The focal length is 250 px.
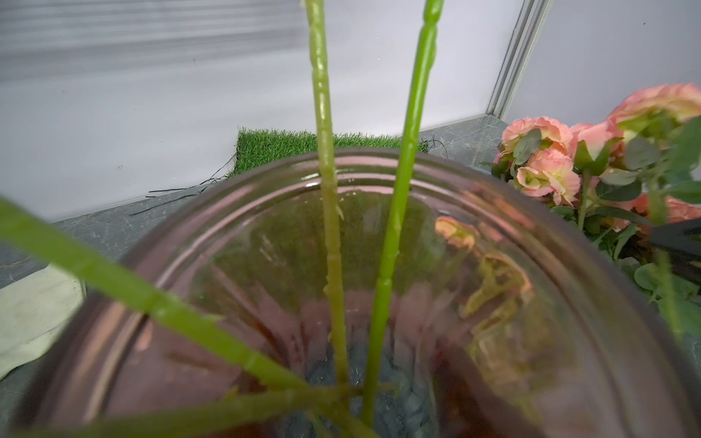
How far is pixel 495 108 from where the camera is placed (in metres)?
0.638

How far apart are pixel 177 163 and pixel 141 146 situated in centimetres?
5.1

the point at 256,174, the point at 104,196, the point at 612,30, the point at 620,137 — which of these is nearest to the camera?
the point at 256,174

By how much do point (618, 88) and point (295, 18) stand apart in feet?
1.865

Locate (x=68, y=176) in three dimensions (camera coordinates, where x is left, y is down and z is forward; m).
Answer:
(0.418, -0.056, 0.361)

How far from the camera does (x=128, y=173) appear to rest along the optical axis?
39.4 centimetres

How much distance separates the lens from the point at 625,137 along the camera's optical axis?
0.222 m

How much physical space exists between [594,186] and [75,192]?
26.35 inches

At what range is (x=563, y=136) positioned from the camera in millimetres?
259

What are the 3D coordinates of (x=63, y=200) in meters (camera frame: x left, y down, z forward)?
(0.438, -0.023, 0.373)

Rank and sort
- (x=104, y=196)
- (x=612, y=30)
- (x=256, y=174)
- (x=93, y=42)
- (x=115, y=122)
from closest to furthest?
(x=256, y=174) → (x=93, y=42) → (x=115, y=122) → (x=104, y=196) → (x=612, y=30)

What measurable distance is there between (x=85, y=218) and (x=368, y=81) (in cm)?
51.9

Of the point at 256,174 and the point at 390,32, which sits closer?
the point at 256,174

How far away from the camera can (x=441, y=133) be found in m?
0.537

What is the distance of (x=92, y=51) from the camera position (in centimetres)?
31.1

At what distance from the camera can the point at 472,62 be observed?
0.558 m

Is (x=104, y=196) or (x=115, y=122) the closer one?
(x=115, y=122)

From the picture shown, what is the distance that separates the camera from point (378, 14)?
432 millimetres

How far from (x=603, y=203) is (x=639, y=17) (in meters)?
0.411

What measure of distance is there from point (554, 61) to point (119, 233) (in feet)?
2.750

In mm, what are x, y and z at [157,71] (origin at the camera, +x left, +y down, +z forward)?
(277, -194, 349)

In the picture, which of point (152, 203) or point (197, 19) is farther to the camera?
point (152, 203)

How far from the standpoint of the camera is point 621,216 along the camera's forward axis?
0.214 meters
